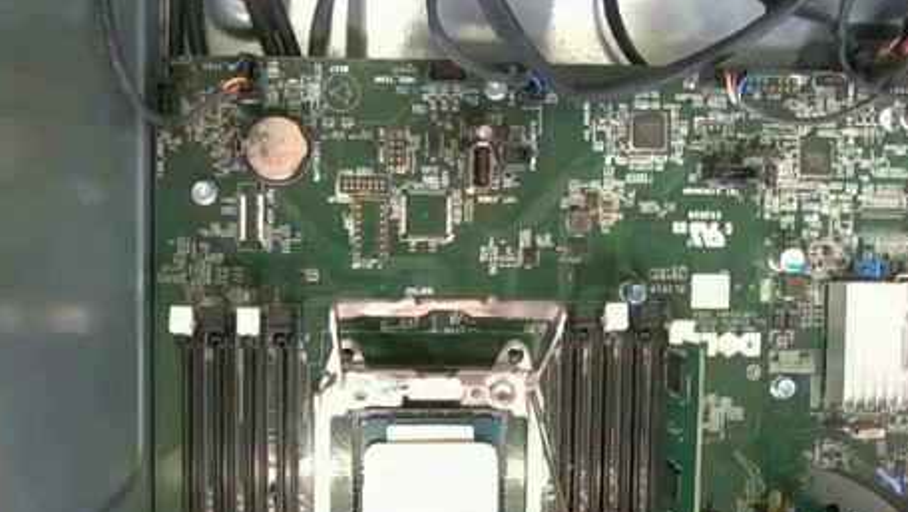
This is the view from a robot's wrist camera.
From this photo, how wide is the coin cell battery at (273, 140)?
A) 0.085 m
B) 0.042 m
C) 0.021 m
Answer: C
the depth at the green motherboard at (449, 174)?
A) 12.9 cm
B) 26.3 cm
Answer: B
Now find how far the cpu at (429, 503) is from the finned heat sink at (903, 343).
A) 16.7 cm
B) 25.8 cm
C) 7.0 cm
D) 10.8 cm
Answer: A
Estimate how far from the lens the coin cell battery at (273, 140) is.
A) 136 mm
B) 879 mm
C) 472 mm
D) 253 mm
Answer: D
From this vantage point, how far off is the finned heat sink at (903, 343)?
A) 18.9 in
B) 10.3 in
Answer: B
